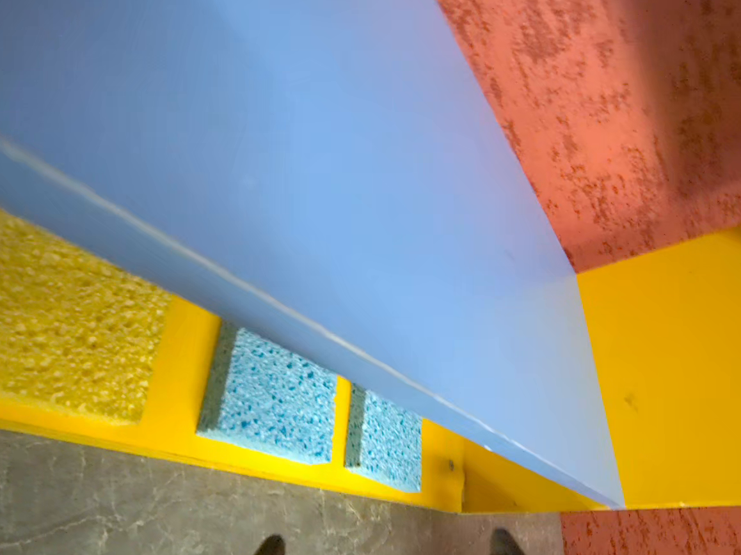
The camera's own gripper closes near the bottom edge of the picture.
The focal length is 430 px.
> How far would my fingertips travel in a straight line to get to the yellow sponge at (10, 306), in centimeters? Roughly is fine. Just the number.
14
